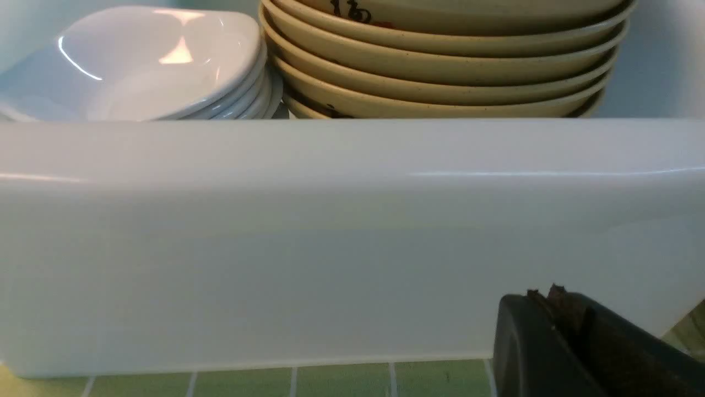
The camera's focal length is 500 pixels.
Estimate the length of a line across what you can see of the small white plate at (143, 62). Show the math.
Actual span ≈ 12.5 cm
Edges: (18, 64), (254, 62)
Apparent span = √((254 − 18)² + (64 − 62)²) = 236 px
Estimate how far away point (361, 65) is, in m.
0.271
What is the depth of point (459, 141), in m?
0.157
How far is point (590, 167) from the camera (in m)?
0.152
